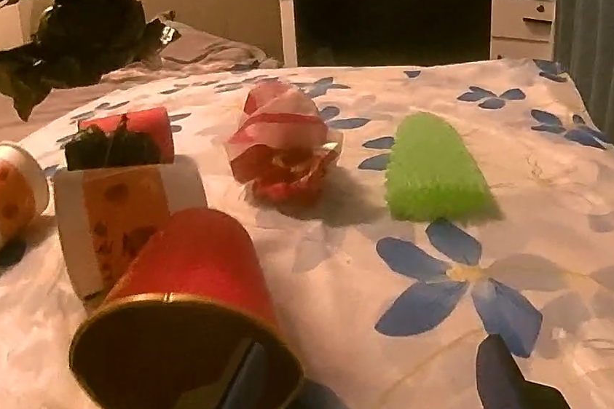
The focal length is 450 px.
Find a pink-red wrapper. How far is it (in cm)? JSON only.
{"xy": [284, 153], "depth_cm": 28.4}
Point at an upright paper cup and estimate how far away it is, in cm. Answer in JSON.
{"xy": [124, 222], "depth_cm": 20.2}
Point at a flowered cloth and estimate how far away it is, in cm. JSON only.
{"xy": [444, 229], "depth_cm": 27.2}
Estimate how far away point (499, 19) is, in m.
1.297
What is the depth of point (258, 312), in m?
0.132
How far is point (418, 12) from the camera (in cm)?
148.3
